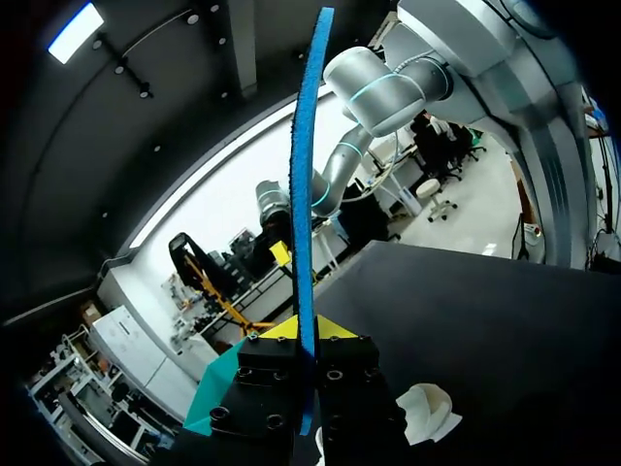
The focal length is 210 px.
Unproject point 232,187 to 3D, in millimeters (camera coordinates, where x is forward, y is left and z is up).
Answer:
(3011, 1207, 793)

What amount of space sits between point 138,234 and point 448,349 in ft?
11.760

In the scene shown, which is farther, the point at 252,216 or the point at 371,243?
the point at 252,216

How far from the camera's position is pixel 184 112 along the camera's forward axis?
2112 millimetres

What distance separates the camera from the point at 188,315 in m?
2.849

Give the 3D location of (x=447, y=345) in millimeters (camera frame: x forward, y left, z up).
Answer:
(292, -271, -208)

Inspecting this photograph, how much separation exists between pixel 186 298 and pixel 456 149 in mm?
5358

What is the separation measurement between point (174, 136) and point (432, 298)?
352.1cm

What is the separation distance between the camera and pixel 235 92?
95.30 inches

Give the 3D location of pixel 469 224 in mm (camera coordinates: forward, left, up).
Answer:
(1599, -1609, 135)

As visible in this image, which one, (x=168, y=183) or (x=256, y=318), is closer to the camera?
(x=168, y=183)

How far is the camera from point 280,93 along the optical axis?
272.3cm

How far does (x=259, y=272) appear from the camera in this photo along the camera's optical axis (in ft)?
8.927

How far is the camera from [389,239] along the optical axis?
2716 millimetres

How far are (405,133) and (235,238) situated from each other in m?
3.721

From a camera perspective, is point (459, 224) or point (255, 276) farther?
point (255, 276)

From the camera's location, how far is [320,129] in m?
3.203

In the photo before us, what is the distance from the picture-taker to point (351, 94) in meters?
0.299

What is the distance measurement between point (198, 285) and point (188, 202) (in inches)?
58.87

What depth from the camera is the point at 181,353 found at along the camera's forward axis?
2338mm

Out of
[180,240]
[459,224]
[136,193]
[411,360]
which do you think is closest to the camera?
[411,360]

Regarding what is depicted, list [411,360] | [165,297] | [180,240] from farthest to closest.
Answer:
[165,297] → [180,240] → [411,360]

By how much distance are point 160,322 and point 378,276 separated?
3545mm
